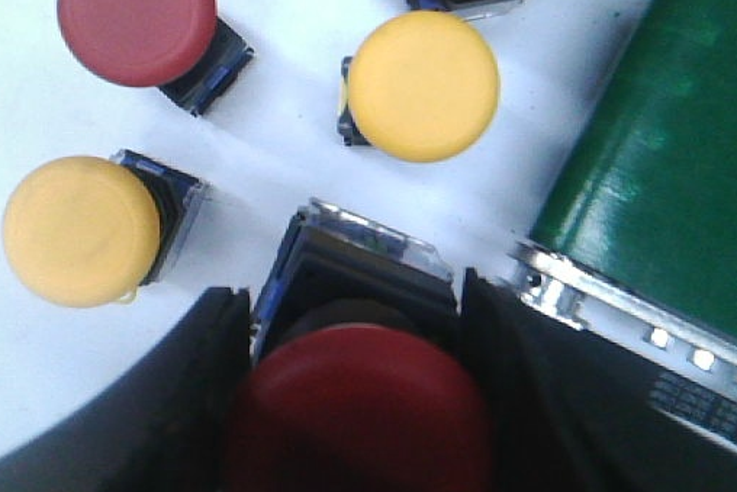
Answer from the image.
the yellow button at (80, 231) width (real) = 3.7 cm
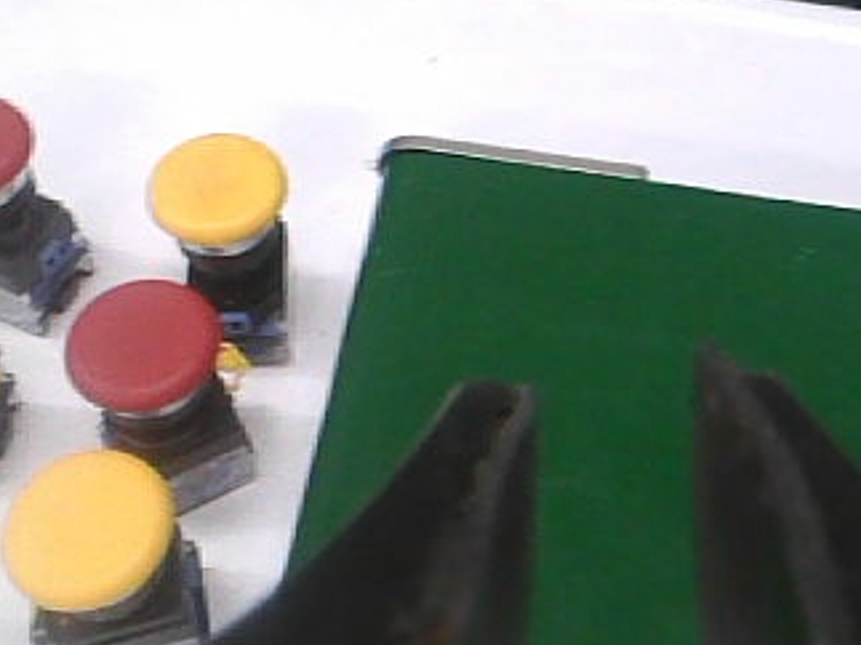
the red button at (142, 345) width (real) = 3.6 cm
